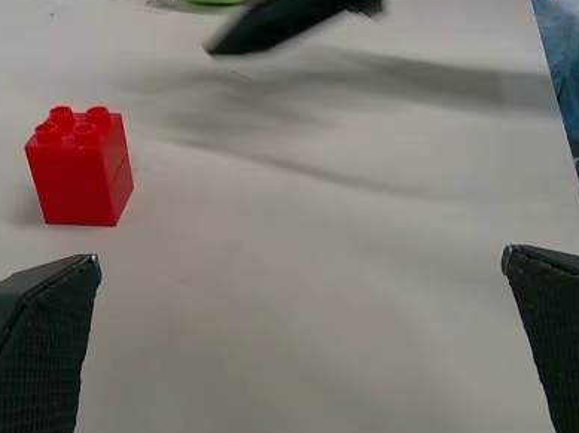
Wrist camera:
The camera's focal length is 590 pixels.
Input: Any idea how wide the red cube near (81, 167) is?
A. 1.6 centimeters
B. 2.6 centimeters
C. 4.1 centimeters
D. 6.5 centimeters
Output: C.
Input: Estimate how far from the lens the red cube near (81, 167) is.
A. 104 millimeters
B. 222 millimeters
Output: B.
